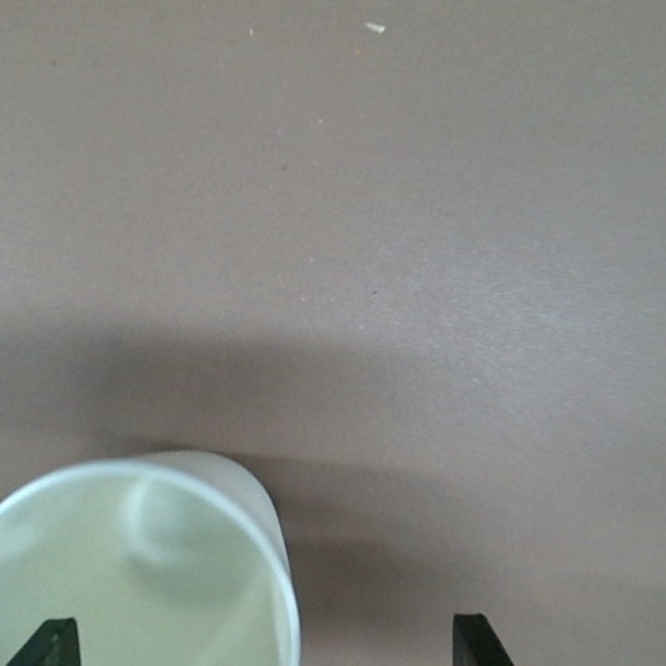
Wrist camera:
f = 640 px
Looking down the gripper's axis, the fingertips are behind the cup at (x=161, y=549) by 4.9 cm.
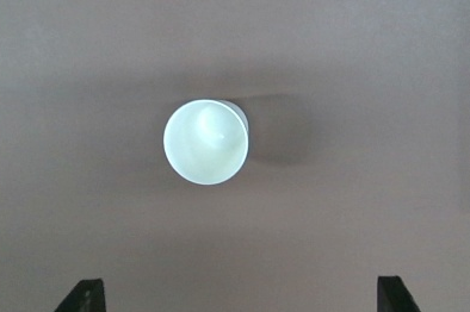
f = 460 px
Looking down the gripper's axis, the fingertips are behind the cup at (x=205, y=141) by 32.5 cm.
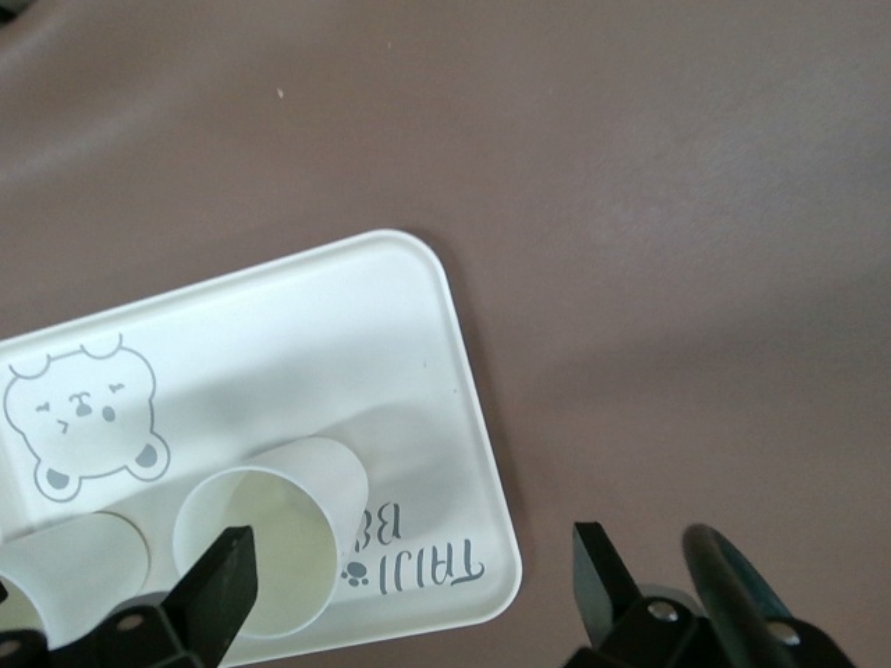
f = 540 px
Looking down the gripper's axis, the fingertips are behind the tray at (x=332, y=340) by 14.4 cm.
